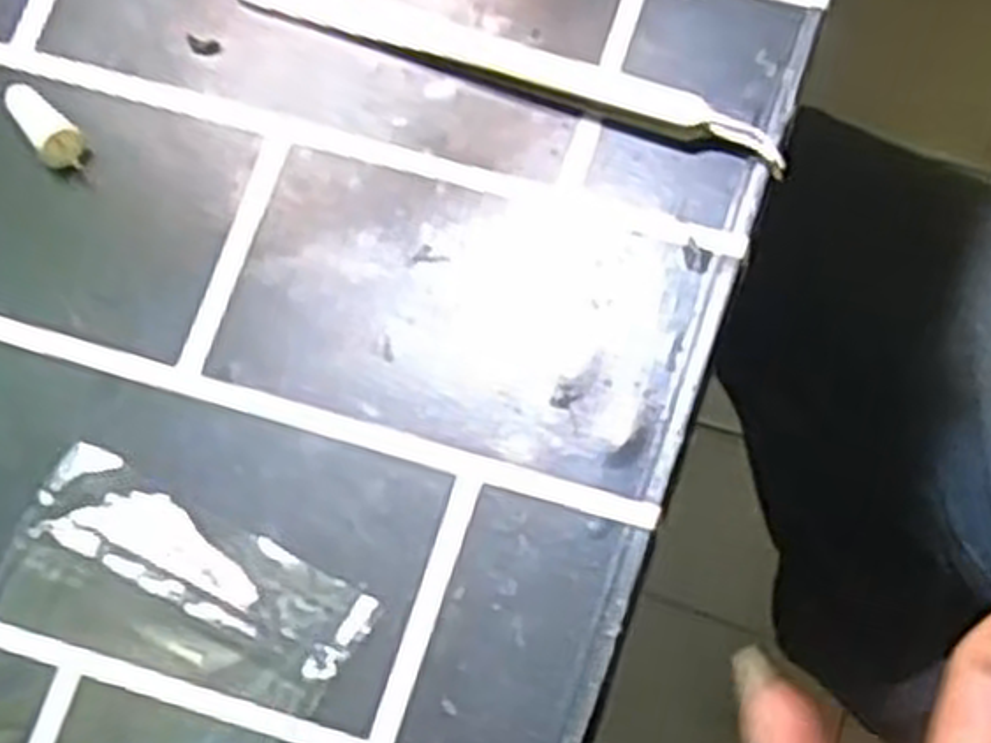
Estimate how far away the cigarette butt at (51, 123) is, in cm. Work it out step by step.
Edge pixels: (13, 83), (79, 172)
Actual size ≈ 2.8 cm
Size in pixels = √((79 - 13)² + (172 - 83)²) = 111 px
Focal length ≈ 1300 px
Depth = focal length × actual size / size in pixels = 1300 × 2.8 / 111 = 32.8 cm
